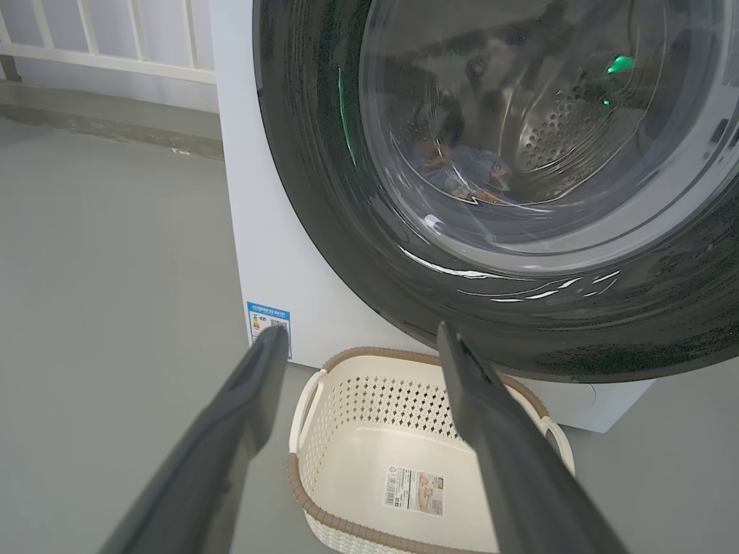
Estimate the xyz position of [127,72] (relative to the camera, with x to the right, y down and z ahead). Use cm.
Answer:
(-71.7, -60.5, 107.5)

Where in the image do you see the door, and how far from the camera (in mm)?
(313,201), 397 mm

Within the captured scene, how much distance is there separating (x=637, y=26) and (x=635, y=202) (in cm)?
15.9

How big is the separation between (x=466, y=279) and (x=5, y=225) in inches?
38.45

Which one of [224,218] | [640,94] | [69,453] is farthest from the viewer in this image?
[224,218]

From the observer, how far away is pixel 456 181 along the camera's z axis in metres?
0.416

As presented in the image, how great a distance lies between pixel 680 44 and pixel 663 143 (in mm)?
84

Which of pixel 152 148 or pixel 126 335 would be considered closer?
pixel 126 335

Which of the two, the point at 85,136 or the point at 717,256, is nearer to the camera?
the point at 717,256

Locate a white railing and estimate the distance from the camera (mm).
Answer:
(91, 54), 1014 mm

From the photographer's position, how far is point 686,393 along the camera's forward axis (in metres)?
0.675

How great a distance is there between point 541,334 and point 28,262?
90.6 cm

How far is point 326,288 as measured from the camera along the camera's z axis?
0.499 meters

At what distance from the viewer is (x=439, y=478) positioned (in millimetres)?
496

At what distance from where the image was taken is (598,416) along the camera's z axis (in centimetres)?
54.7

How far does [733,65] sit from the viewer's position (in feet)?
0.951

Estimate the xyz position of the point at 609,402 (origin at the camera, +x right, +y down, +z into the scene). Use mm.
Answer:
(339, 178, 524)

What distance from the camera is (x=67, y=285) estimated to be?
67.9 centimetres

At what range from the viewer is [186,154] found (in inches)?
43.74
